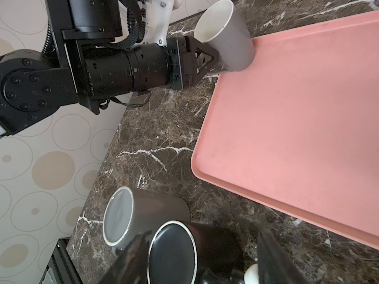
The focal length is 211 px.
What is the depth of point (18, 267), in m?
0.570
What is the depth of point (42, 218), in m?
0.599
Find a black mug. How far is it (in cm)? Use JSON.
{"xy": [171, 265], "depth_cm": 23.5}
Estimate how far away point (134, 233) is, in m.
0.283
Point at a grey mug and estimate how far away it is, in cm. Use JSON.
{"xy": [118, 217], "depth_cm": 29.8}
